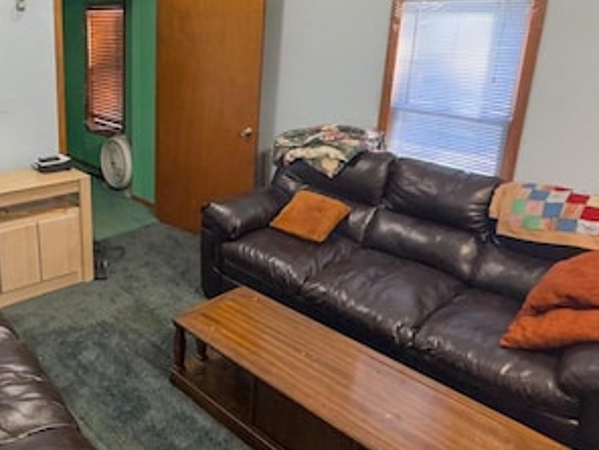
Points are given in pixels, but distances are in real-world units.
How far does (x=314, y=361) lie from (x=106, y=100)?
3.86 meters

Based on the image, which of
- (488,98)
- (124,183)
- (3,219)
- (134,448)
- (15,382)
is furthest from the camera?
(124,183)

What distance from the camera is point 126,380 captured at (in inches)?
96.1

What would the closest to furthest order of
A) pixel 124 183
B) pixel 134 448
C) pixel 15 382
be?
pixel 15 382 → pixel 134 448 → pixel 124 183

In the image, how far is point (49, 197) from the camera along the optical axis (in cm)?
317

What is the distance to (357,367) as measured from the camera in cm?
216

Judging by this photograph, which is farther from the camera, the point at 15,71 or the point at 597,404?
the point at 15,71

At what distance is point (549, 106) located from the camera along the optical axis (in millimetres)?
3260

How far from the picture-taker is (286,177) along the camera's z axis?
3543 millimetres

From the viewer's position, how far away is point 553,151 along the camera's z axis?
332 centimetres

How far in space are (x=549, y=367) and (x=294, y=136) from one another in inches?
76.8

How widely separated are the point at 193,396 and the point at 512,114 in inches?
93.8

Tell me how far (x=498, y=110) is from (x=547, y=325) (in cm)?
151

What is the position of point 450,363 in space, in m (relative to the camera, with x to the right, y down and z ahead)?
(0.55, 0.54, 2.41)

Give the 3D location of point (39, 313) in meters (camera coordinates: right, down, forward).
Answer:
(-1.53, 0.54, 2.88)

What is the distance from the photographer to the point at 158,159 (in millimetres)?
4333

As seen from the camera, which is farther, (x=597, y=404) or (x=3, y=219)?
(x=3, y=219)

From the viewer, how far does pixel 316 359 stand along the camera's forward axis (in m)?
2.17

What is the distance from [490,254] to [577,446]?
1.00m

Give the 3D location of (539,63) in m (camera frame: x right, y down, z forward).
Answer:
(1.24, -0.90, 3.22)

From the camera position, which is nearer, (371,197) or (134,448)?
(134,448)

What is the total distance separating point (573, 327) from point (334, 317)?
3.02ft

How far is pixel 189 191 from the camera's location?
4.23 meters
